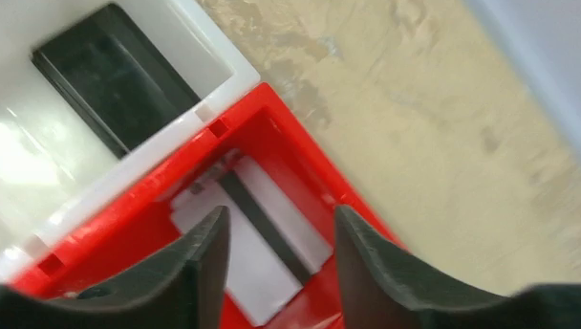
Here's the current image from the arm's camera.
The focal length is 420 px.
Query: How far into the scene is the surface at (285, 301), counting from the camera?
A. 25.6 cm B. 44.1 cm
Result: A.
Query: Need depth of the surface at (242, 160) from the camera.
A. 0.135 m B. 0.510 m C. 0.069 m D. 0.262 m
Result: D.
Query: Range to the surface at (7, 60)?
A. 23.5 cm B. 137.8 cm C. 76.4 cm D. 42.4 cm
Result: A.
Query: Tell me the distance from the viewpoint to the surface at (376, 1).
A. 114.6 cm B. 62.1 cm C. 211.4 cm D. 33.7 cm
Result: D.
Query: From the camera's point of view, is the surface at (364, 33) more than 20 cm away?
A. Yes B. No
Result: A.
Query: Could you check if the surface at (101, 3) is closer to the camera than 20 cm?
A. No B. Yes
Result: A.
